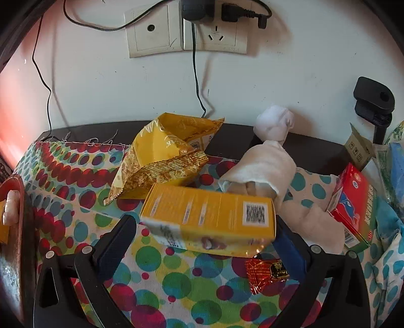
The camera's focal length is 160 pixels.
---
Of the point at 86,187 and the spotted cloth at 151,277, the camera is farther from the point at 86,187.
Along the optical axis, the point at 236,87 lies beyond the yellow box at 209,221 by 11 cm.
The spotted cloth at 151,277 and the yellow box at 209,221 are 8 cm apart.
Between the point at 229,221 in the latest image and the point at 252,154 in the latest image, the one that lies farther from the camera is the point at 252,154 in the latest image.
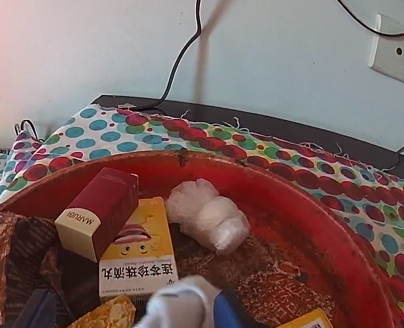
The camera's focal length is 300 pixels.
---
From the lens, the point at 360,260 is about 20 cm away.
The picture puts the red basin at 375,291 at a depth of 18 cm.
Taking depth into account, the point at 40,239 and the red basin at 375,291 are 24 cm apart.
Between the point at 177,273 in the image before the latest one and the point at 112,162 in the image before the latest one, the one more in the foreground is the point at 177,273 in the image before the latest one.
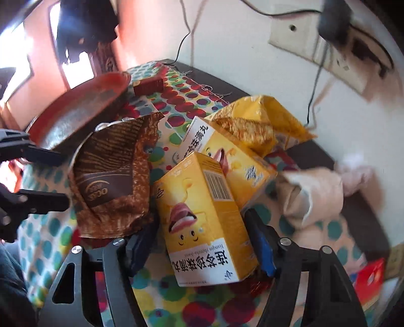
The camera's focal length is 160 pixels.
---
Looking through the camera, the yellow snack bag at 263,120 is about 10 cm away.
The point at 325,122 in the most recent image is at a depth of 17 cm.
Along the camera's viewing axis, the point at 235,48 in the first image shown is 15 cm out.
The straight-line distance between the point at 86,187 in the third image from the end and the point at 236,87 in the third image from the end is 25 cm.
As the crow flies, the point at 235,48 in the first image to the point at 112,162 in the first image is 23 cm.
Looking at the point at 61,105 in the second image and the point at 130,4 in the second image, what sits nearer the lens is the point at 130,4 in the second image.
